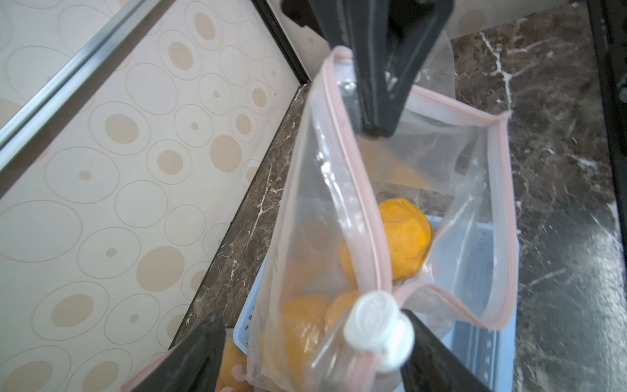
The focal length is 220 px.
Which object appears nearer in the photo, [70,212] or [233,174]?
[70,212]

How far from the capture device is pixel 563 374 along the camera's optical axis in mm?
228

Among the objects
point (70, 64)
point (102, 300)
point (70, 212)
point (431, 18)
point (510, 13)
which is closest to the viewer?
point (431, 18)

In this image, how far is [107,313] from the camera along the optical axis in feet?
1.557

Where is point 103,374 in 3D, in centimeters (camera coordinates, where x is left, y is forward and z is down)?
(44.9, 47.3, 36.3)

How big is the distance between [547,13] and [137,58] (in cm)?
85.8

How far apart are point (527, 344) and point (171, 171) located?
27.86 inches

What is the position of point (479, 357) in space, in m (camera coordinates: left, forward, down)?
(-0.198, 0.258, 0.179)

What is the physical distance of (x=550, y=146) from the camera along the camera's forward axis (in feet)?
1.077

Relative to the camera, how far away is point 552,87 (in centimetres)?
36.6

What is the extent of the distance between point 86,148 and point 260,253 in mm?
402

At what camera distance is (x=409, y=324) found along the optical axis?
7.0 centimetres

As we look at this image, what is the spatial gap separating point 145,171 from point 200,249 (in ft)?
0.771

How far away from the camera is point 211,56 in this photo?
0.614m

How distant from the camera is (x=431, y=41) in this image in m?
0.110

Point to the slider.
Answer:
(376, 322)

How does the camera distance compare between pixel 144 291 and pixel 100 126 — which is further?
pixel 144 291

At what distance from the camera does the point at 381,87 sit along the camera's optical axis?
0.315 ft

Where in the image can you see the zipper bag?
[457,204]
